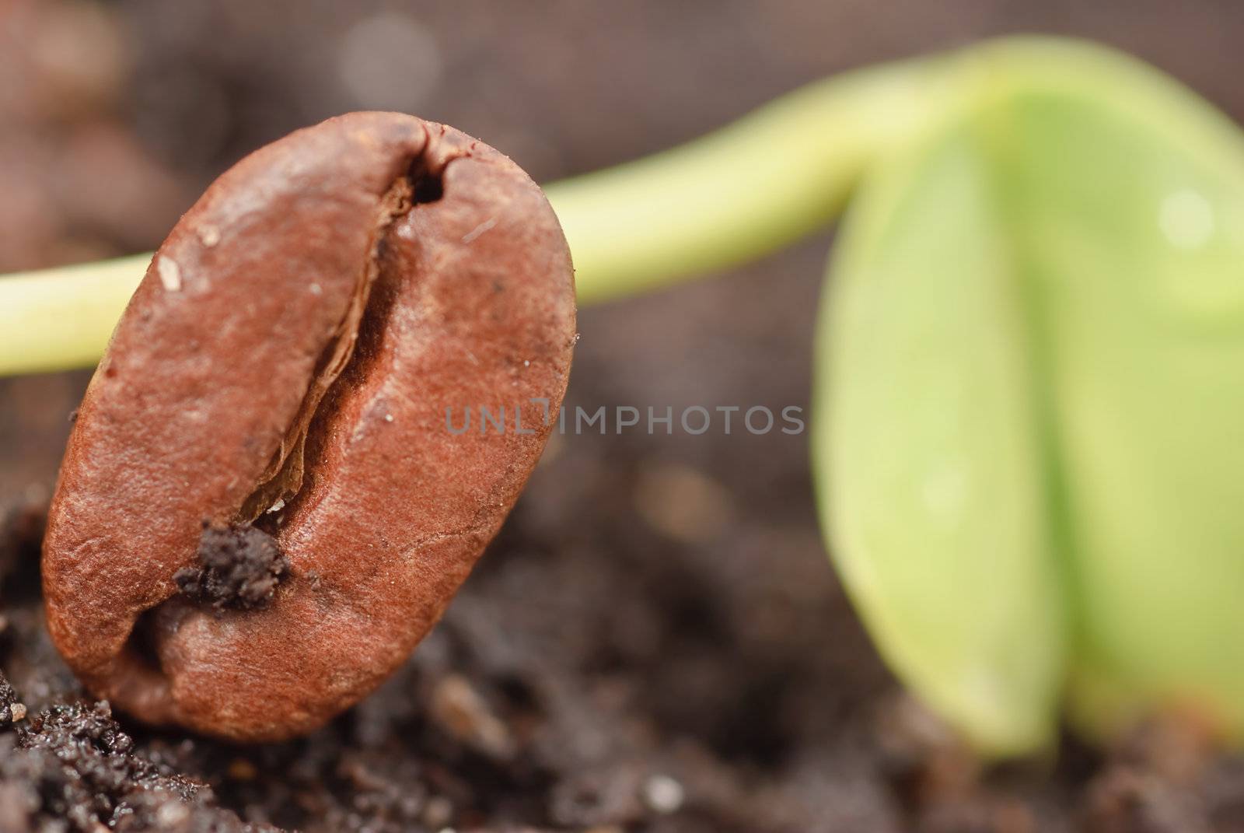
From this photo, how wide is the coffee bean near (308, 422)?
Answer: Approximately 0.8 centimeters.
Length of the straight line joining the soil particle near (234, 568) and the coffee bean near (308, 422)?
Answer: Approximately 0.3 centimeters.
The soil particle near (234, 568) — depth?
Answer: Approximately 2.7 centimeters.
